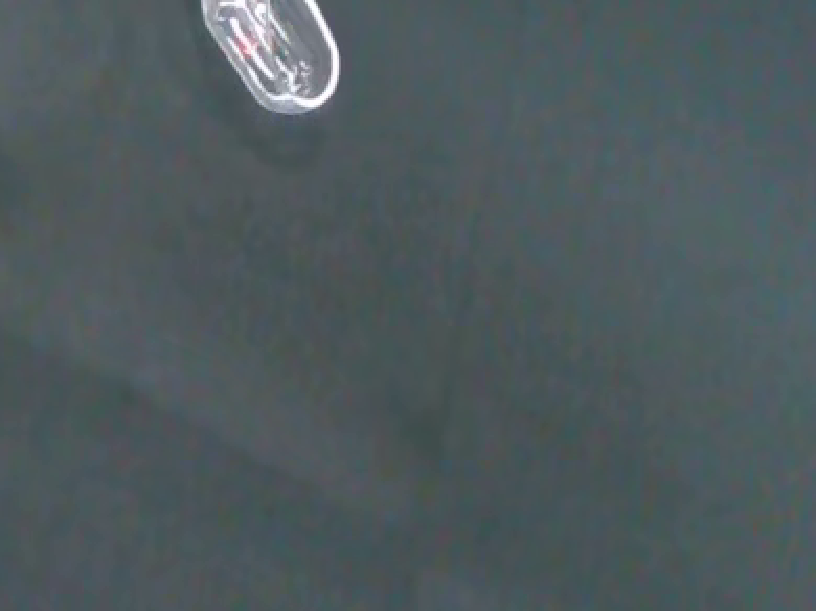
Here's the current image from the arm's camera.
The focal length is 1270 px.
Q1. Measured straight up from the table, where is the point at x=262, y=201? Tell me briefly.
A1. Its height is 0.0 centimetres.

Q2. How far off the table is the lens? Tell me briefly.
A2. The camera is at 33.8 centimetres.

